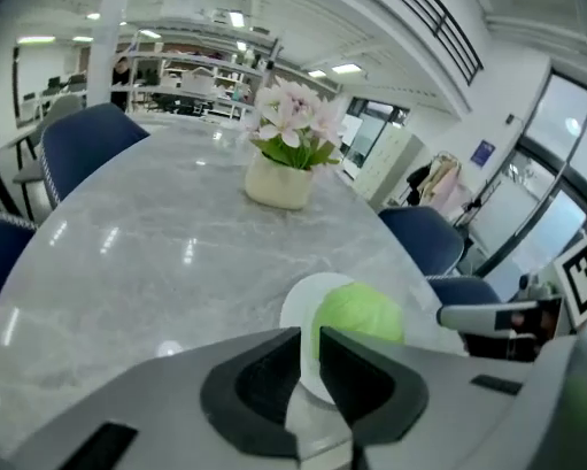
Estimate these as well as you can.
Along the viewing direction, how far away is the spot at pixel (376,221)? 447 millimeters
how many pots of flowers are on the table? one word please one
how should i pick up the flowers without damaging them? hold the pot, not the petals.
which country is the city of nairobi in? nairobi is in kenya.
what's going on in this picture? a gripper is reaching over a grey marbled table toward a round green object on a plate, with potted flowers and blue chairs around in a bright office-like room.
